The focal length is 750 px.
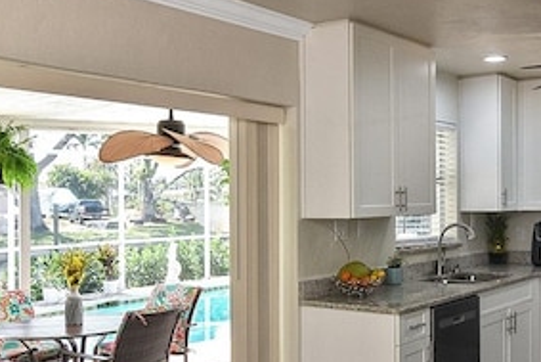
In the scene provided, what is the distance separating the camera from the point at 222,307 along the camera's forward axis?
343 inches

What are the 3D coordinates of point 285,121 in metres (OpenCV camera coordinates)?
(0.10, -0.33, 4.31)

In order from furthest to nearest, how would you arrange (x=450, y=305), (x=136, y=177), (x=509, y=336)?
(x=136, y=177) → (x=509, y=336) → (x=450, y=305)

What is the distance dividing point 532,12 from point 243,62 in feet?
5.01

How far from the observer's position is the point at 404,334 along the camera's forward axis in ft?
12.6

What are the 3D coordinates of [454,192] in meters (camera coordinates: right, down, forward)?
(1.48, 0.09, 5.91)

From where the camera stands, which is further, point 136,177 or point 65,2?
point 136,177

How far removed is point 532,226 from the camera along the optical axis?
20.4 feet

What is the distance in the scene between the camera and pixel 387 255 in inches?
198

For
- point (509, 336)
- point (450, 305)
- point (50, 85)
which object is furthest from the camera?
point (509, 336)

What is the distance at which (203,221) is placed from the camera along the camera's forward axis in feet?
28.2

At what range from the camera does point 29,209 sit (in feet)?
24.4

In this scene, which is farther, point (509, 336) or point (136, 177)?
point (136, 177)

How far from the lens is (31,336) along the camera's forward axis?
4692 millimetres

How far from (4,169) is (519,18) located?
14.3 ft

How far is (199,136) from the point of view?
660cm

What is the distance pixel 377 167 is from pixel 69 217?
4233 mm

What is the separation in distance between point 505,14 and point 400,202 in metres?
1.28

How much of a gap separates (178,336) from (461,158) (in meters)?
2.62

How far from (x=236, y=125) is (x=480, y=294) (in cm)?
187

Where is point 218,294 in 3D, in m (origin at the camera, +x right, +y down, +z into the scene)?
(-0.58, 1.31, 8.65)

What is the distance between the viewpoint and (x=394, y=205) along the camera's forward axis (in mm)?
4529
